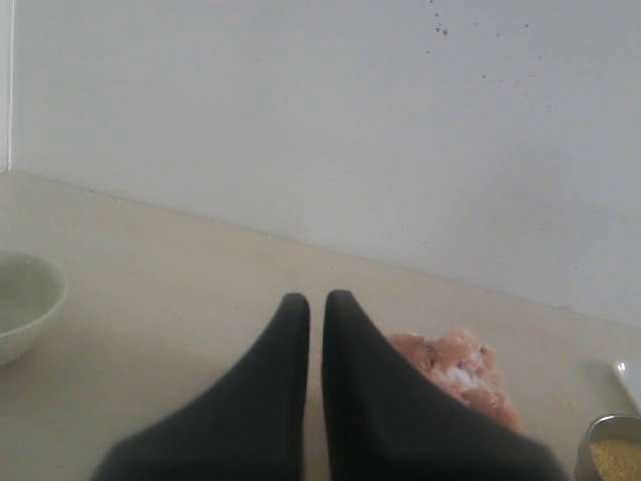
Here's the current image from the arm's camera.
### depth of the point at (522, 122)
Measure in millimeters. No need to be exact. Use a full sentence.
By my estimate, the point at (522, 122) is 636 mm from the camera.

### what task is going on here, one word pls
Unclear

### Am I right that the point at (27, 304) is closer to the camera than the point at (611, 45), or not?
Yes.

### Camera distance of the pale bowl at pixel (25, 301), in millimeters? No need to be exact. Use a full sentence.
The pale bowl at pixel (25, 301) has a depth from the camera of 416 mm.

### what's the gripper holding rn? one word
Nothing

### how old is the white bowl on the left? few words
can't tell from a photo

